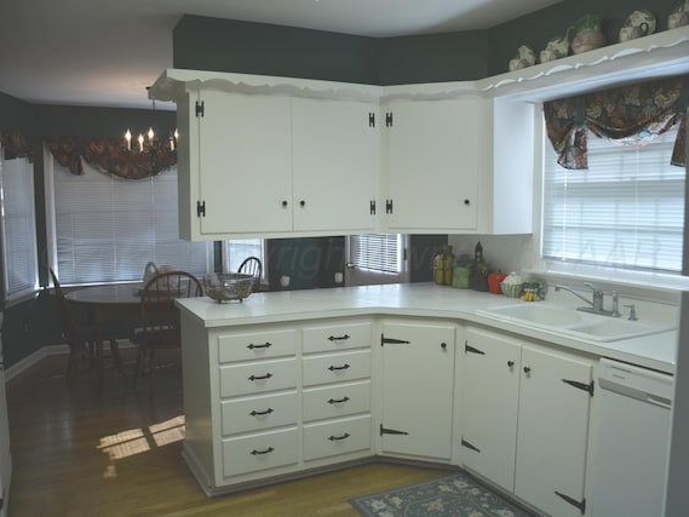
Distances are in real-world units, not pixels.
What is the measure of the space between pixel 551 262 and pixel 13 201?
4.67m

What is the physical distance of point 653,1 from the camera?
257 centimetres

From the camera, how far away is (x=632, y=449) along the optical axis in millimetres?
2192

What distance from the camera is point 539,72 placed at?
2.96 meters

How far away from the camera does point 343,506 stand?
2873 mm

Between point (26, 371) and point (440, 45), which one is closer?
point (440, 45)

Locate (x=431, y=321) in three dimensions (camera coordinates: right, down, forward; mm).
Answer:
(453, 327, 3142)

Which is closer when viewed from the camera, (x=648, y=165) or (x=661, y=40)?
(x=661, y=40)

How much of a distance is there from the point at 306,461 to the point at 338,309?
31.7 inches

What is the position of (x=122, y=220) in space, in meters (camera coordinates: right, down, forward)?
(-2.32, -0.39, 6.39)

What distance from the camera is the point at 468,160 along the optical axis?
344 centimetres

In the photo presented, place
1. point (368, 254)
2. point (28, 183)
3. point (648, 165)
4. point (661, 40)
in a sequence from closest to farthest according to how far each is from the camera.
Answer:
point (661, 40) < point (648, 165) < point (368, 254) < point (28, 183)

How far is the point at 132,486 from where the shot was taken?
312 centimetres

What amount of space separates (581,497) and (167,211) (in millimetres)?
5222

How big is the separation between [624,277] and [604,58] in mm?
1052

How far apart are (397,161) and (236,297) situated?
1231mm

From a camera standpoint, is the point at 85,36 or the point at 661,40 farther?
the point at 85,36

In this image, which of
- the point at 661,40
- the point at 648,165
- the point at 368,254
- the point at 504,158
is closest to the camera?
the point at 661,40

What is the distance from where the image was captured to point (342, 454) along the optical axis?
127 inches

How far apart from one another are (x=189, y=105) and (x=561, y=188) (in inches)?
80.9

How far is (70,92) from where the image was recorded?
212 inches

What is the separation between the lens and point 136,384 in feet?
16.2

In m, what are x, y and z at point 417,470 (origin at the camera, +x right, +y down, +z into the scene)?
(0.39, 1.13, 3.24)
